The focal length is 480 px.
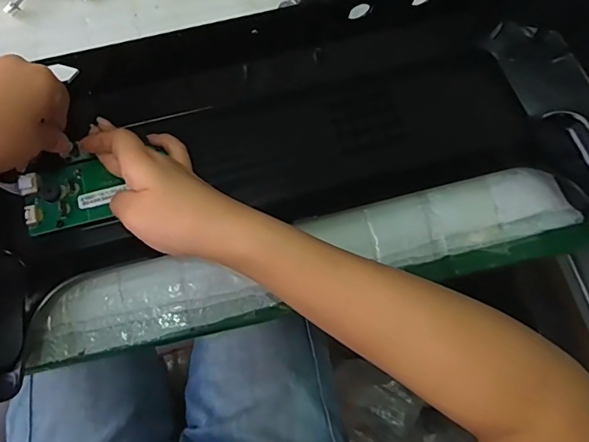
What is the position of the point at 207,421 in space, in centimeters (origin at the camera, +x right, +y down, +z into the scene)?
(-9.6, 20.5, 52.2)

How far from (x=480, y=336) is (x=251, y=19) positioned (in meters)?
0.236

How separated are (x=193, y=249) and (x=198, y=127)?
12.3 centimetres

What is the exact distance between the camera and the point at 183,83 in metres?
0.348

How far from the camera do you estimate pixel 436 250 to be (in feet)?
1.217

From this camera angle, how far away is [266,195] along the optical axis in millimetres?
370

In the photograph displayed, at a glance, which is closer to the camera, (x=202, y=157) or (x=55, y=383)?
(x=202, y=157)

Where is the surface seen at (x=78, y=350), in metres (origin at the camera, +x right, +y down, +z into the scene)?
(-0.145, 0.085, 0.313)

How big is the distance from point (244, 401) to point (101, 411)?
0.146 m

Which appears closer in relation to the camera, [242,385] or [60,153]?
[60,153]

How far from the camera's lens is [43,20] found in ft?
1.218

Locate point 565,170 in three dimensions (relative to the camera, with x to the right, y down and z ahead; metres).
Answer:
(0.195, -0.040, 0.393)

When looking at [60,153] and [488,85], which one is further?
[488,85]

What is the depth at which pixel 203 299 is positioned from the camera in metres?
0.334

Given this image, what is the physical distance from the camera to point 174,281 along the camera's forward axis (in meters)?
0.332

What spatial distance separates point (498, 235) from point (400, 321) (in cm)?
13.7

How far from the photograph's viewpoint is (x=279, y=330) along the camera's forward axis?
0.522m

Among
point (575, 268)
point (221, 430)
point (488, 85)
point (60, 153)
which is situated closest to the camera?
point (60, 153)

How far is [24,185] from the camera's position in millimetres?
314

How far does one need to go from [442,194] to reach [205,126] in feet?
0.603

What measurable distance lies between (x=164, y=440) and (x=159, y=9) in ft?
1.428

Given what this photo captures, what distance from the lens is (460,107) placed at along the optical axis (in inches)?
15.70

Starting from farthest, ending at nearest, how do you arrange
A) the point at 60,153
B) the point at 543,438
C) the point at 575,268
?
the point at 575,268, the point at 60,153, the point at 543,438
